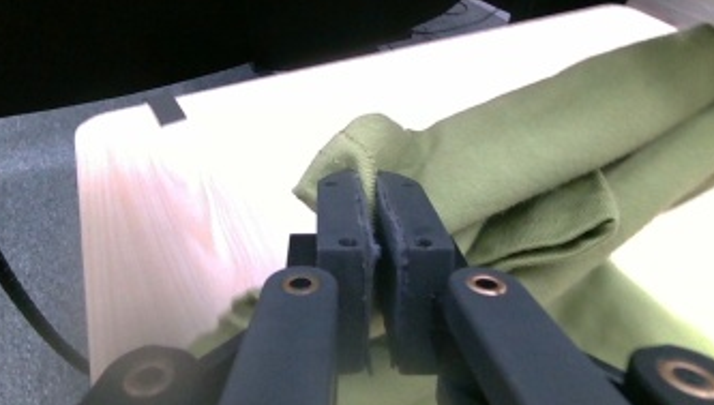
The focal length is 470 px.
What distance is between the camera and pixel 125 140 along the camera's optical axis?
346 mm

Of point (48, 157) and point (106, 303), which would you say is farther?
point (48, 157)

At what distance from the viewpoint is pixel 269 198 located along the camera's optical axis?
1.020 feet

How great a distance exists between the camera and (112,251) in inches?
10.76

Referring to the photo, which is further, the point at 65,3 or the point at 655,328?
the point at 65,3

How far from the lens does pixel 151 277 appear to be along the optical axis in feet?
0.861

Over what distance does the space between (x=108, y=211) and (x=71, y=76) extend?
96.5cm

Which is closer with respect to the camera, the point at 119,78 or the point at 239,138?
the point at 239,138

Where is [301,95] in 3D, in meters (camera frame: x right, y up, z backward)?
(-0.049, 0.093, -0.399)

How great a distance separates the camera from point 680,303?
27.1 centimetres

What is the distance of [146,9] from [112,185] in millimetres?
882

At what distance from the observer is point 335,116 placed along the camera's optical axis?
0.380m

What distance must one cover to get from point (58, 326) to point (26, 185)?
49.5 centimetres

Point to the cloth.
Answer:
(513, 155)

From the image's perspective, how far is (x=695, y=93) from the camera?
0.156m

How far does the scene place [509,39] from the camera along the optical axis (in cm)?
48.9

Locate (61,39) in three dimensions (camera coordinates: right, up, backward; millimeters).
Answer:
(-672, 370, -990)

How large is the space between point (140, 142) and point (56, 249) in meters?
0.921
